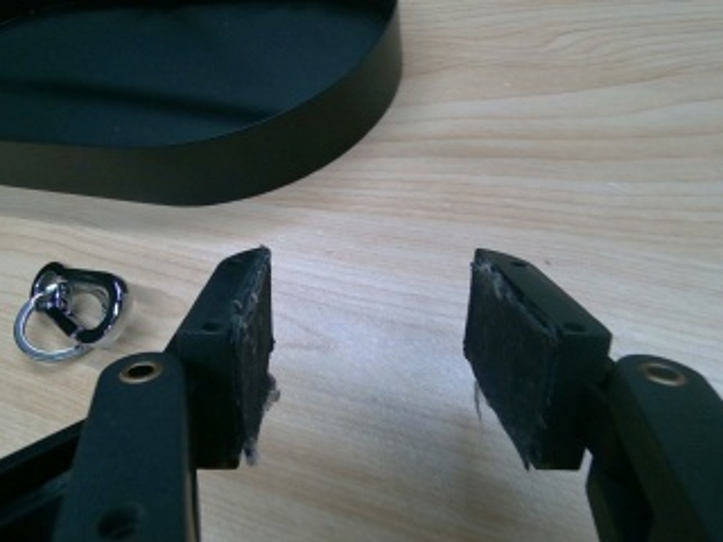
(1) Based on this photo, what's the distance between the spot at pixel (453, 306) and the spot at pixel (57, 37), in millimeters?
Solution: 285 millimeters
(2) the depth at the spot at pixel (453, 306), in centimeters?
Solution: 14.4 centimeters
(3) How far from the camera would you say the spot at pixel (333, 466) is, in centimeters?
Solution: 12.2 centimeters
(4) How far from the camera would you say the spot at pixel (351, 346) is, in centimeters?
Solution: 14.0 centimeters
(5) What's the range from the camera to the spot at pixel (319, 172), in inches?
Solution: 7.2 inches
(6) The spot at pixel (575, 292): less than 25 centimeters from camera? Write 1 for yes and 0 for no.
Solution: 1
